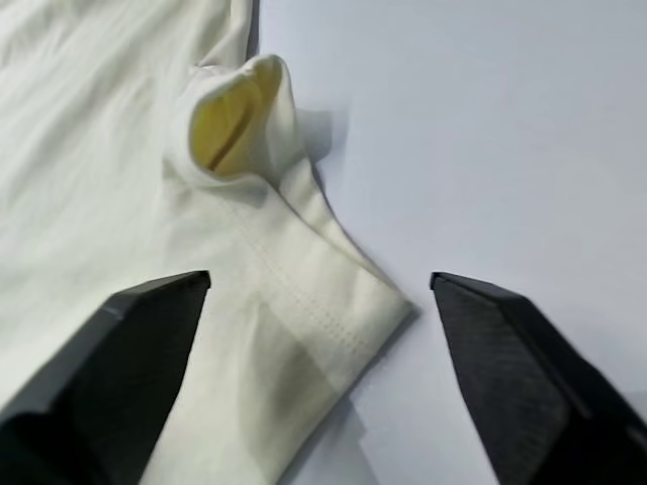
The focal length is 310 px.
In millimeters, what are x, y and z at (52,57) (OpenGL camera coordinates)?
(-202, 151, -223)

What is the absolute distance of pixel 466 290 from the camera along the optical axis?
77mm

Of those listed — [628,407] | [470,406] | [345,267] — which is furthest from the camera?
[345,267]

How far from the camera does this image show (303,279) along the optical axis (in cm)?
11.6

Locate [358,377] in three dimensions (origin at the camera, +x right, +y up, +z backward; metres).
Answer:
(0.012, -0.041, -0.107)

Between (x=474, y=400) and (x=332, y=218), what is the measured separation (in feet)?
0.255

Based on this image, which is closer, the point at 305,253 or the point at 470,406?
the point at 470,406

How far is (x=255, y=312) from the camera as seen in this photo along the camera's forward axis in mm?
121

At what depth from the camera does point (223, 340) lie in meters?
0.123

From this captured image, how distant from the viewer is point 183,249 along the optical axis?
0.461ft

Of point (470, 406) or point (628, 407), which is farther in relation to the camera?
point (470, 406)

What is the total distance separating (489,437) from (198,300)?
8.5 cm

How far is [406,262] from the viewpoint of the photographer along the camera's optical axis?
0.112 metres

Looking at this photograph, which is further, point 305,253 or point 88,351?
point 305,253

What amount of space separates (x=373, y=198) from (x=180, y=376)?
0.297 feet

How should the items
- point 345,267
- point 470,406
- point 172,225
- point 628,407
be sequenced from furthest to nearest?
1. point 172,225
2. point 345,267
3. point 470,406
4. point 628,407

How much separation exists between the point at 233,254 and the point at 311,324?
0.048 m

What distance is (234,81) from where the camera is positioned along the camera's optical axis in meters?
0.114

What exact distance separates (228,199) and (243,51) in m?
0.092

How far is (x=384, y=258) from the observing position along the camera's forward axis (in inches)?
4.50

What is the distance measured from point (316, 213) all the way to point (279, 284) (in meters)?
0.033

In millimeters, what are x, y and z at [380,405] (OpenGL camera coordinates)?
(19, -49, -103)

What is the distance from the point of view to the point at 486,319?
69mm
